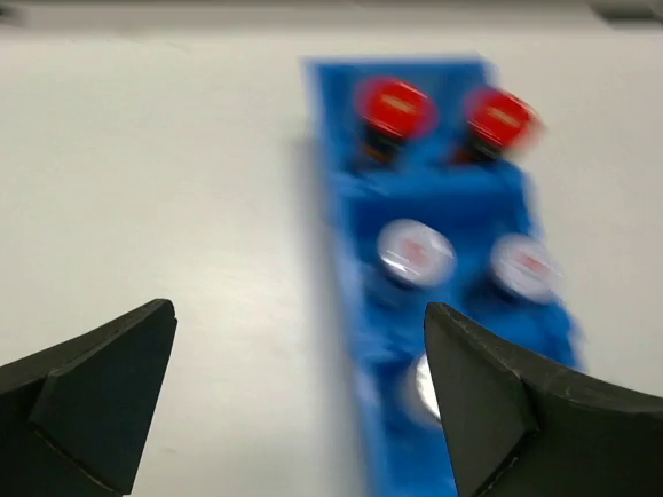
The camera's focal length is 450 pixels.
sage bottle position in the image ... No sage bottle in view.
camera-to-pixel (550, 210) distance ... 58 cm.
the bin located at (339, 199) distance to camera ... 42 cm.
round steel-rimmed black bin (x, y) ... No round steel-rimmed black bin visible.
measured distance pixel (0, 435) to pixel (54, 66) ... 64 cm.
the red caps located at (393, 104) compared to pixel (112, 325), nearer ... Pixel (112, 325).
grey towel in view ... No.
